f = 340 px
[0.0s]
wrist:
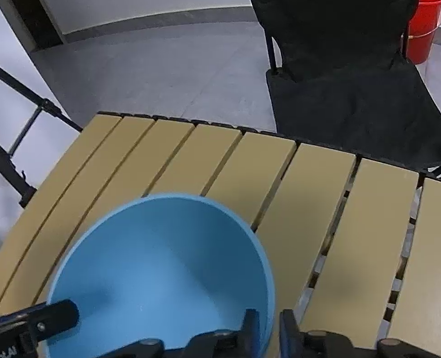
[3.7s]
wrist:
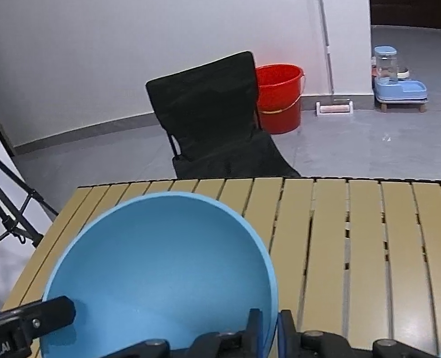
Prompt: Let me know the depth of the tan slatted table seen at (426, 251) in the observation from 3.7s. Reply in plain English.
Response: The camera's distance to the tan slatted table seen at (426, 251) in the observation from 3.7s comes out to 41.9 centimetres.

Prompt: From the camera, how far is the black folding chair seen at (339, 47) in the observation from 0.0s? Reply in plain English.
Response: The black folding chair seen at (339, 47) in the observation from 0.0s is at a depth of 67.1 centimetres.

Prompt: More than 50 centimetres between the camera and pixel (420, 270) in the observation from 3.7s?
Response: no

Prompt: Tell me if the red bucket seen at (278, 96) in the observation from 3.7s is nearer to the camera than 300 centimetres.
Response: yes

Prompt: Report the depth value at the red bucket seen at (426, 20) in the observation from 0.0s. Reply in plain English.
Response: Measured from the camera, the red bucket seen at (426, 20) in the observation from 0.0s is 93.4 centimetres away.

